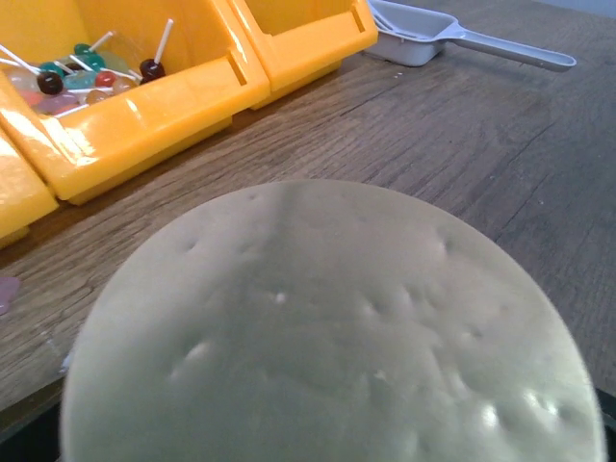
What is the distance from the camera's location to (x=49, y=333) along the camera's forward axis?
0.13 meters

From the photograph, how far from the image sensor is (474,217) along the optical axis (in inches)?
7.19

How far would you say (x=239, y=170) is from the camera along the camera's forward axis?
20.1 centimetres

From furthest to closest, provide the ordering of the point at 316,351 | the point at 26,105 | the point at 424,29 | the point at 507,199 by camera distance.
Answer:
the point at 424,29 → the point at 507,199 → the point at 26,105 → the point at 316,351

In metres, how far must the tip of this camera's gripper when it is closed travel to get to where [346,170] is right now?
0.13

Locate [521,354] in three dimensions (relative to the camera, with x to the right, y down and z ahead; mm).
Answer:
(34, 19, 60)

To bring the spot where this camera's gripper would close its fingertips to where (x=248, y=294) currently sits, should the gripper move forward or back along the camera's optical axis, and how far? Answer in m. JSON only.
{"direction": "back", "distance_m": 0.027}

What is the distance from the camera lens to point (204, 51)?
0.21m

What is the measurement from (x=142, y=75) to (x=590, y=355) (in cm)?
26.4

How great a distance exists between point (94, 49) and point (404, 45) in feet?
0.76

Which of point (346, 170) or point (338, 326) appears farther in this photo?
point (346, 170)

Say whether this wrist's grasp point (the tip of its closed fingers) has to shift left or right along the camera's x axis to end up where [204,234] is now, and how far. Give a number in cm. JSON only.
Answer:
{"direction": "left", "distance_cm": 2.3}

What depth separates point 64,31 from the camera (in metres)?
0.26

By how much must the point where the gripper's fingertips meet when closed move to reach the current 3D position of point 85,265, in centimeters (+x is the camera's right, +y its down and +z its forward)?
(-9.2, -2.2, 5.6)

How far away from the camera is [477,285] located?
2.72 inches

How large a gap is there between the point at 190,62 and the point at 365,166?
11.9cm

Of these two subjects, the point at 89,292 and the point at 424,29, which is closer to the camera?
the point at 89,292

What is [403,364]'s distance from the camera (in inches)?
2.32

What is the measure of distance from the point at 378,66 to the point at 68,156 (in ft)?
0.82

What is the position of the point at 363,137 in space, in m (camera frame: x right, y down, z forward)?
(0.031, -0.059, 0.230)

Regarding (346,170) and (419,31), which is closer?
(346,170)

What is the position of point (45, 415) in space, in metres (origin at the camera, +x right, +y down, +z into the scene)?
(-0.045, 0.031, 0.063)

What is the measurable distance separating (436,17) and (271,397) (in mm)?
380

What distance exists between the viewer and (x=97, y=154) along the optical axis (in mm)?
145

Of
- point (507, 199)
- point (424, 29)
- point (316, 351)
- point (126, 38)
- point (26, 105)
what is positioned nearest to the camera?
point (316, 351)

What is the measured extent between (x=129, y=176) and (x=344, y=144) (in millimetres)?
118

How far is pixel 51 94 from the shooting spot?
232mm
